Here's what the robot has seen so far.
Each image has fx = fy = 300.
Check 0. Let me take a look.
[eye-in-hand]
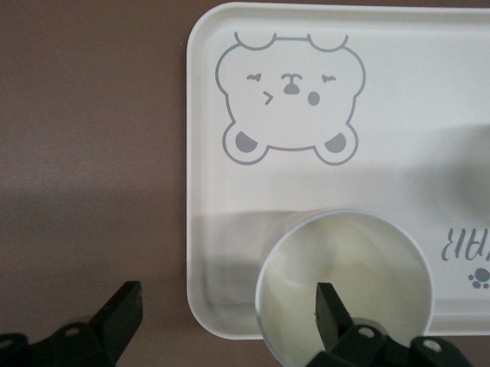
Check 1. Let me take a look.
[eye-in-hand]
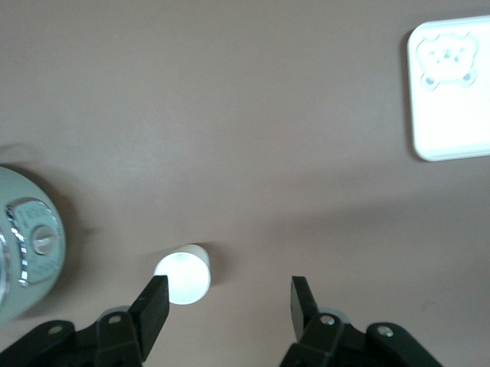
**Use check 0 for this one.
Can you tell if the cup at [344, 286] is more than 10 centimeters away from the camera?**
yes

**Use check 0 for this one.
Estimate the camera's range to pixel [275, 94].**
20.4 centimeters

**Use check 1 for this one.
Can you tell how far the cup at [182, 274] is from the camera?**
41.9 centimeters

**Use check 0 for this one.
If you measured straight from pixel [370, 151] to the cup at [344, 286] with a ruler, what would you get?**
9.5 centimeters

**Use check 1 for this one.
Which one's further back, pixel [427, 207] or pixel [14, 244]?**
pixel [427, 207]

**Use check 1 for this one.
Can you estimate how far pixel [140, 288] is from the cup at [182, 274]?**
13.8 centimeters

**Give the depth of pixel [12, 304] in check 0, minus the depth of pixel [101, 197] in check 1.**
-29.0 centimeters

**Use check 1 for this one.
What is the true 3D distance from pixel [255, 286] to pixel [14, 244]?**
35.3 centimeters

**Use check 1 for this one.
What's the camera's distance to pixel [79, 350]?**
10.3 centimeters

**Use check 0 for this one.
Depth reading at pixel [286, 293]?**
19.8 centimeters

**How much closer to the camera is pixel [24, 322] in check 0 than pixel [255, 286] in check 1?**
30.6 centimeters

